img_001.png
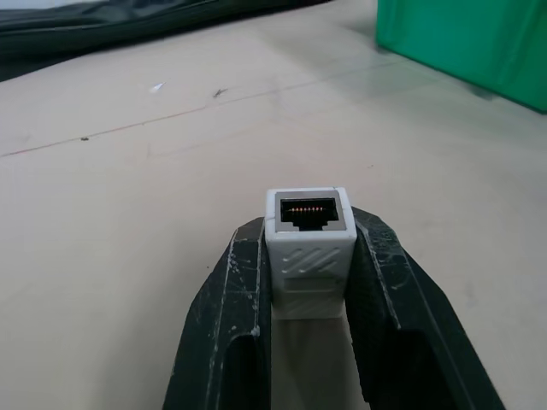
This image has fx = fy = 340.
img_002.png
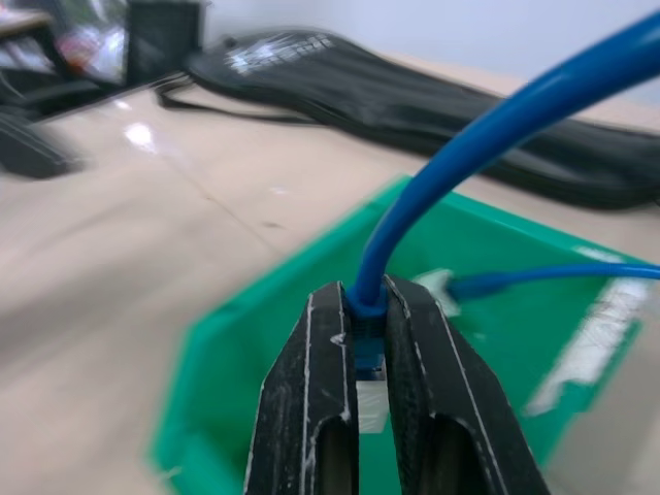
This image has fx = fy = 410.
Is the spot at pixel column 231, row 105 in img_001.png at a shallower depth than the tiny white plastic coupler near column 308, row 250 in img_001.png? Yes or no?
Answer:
No.
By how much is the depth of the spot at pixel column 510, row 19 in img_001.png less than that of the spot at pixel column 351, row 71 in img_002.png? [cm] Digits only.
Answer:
39.0
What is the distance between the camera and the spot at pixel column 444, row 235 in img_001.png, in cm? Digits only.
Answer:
12.1
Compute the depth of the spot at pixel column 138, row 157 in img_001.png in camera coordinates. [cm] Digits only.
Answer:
19.1
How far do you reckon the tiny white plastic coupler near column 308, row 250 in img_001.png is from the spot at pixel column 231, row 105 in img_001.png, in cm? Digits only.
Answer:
17.9
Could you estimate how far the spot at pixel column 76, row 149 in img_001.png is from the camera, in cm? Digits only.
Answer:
20.5
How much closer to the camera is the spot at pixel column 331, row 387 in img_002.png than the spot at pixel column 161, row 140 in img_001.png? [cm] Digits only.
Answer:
14.2
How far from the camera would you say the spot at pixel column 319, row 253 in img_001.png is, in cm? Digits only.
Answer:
7.6
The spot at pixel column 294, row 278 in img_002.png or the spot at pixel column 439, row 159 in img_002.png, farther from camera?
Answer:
spot at pixel column 294, row 278 in img_002.png
